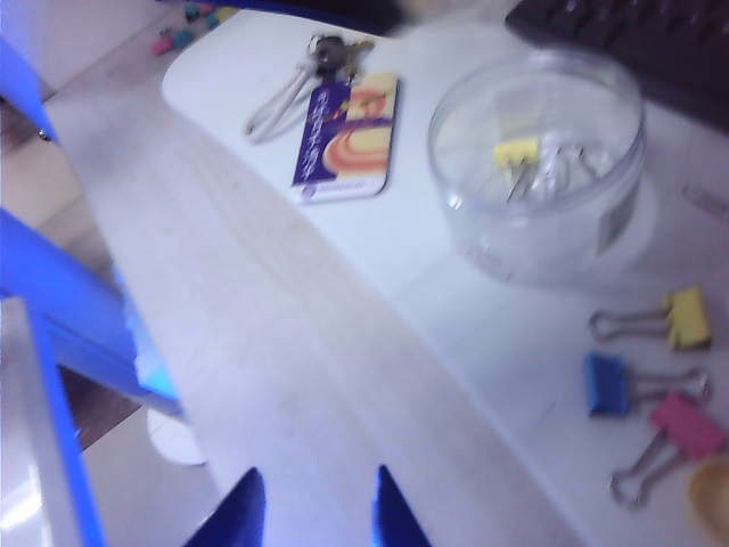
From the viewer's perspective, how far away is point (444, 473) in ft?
0.963

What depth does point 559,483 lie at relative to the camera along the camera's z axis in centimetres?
22.3

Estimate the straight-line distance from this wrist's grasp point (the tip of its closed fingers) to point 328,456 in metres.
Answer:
0.237

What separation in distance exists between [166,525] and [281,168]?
1.064 meters

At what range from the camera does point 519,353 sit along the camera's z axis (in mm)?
256

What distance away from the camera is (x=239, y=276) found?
16.43 inches

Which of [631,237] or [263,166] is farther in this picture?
[263,166]

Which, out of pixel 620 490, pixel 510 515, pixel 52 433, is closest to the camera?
pixel 620 490

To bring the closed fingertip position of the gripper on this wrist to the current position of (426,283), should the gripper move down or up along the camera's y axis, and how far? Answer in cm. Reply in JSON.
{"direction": "up", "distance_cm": 3.1}

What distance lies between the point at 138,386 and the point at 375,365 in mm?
819

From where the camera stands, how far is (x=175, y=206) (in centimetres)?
48.5

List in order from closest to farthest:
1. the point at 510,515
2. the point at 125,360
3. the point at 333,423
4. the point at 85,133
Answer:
the point at 510,515, the point at 333,423, the point at 85,133, the point at 125,360

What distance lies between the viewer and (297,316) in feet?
1.247

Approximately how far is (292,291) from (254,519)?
12.21 inches

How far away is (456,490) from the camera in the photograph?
287 millimetres

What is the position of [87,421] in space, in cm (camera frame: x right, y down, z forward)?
(-74.9, 39.3, 137.2)

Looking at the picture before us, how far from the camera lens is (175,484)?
118.4 centimetres

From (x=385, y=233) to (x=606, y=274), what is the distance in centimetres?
12.7

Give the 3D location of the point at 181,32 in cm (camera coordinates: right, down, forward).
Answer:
(-23.1, -29.1, 63.4)

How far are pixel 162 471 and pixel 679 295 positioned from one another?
124.4 centimetres

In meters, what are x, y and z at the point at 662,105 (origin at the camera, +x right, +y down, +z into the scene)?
(0.167, -0.095, 0.299)

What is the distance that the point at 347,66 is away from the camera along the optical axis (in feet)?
1.331

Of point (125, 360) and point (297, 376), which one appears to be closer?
point (297, 376)

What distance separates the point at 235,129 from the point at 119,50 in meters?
0.371

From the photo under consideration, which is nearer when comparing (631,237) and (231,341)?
(631,237)

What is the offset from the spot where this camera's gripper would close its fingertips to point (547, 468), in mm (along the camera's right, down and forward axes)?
(86, 49, 132)

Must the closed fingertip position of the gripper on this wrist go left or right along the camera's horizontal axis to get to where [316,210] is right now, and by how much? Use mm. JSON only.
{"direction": "left", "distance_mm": 28}
